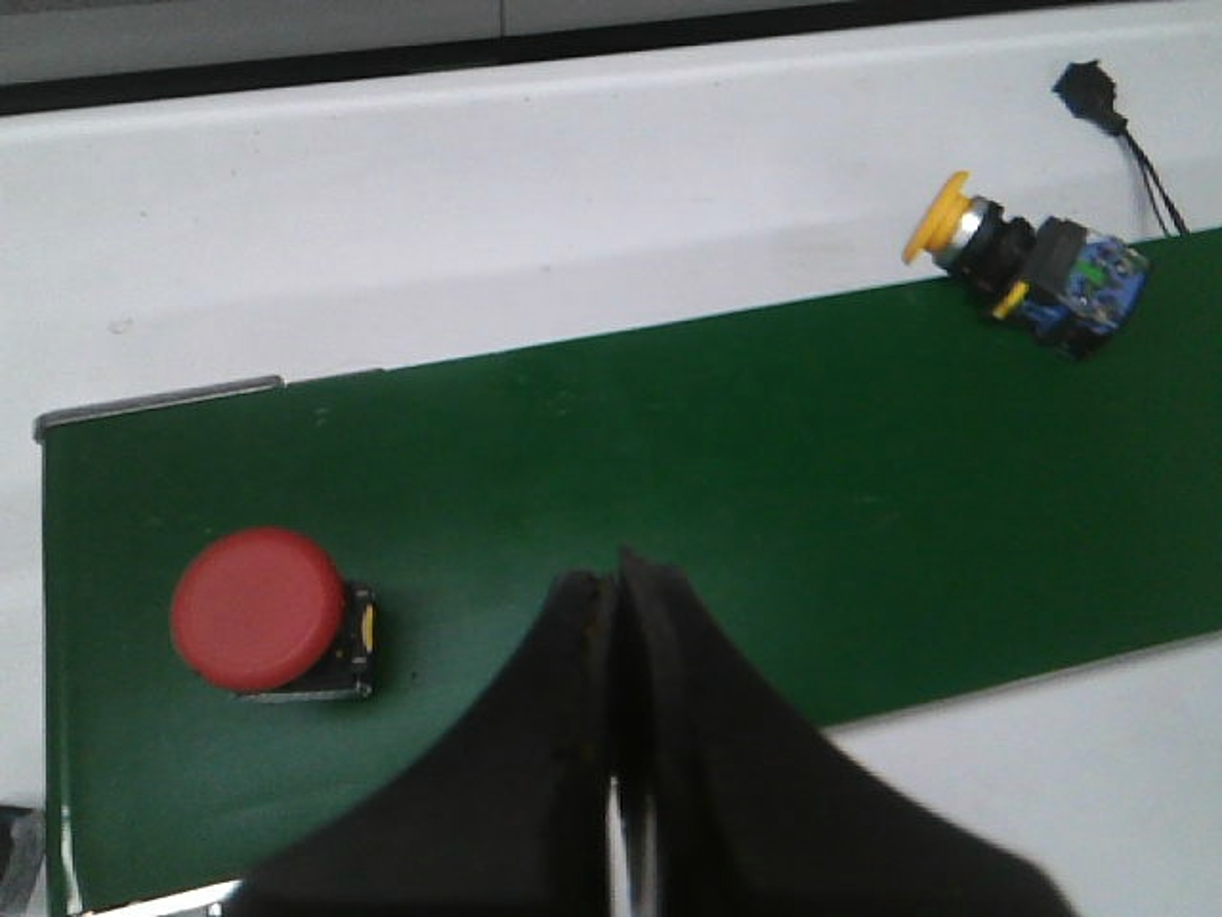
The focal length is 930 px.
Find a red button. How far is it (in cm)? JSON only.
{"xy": [256, 612], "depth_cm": 22.9}
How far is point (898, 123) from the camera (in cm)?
46.5
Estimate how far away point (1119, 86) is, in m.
0.484
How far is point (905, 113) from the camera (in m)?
0.467
